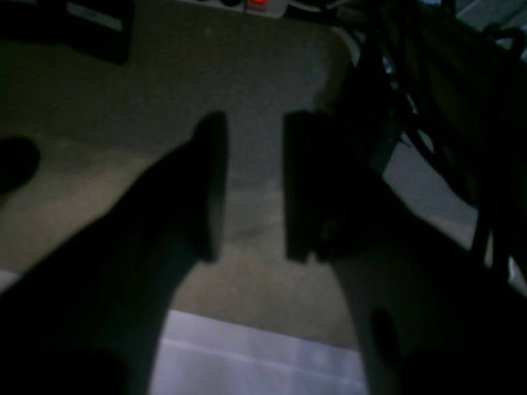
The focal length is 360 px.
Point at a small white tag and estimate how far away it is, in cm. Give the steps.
Pixel: (76, 10)
Opposite edges: (67, 7), (122, 26)
Apparent size = √((122 - 67)² + (26 - 7)²) = 58 px
Actual size ≈ 8.4 cm
Depth = focal length · actual size / apparent size = 360 · 8.4 / 58 = 52.1 cm
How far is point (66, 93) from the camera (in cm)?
63.9
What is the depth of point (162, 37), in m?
0.564
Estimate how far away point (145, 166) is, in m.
0.713
